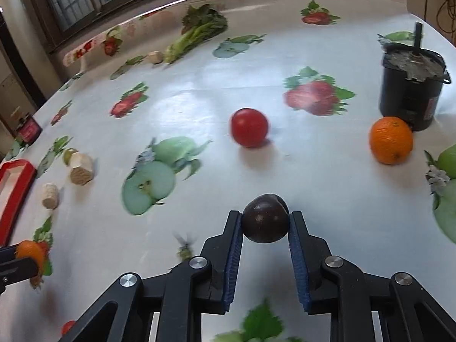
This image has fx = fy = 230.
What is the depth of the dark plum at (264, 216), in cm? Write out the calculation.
Physical size ≈ 2.5 cm
Edge pixels: (263, 195), (267, 243)
Size in pixels = √((267 − 263)² + (243 − 195)²) = 48 px
Depth = focal length × physical size ÷ size in pixels = 230 × 2.5 ÷ 48 = 12.0 cm
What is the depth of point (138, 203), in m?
0.180
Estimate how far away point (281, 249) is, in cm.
13.9
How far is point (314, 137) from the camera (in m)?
0.194
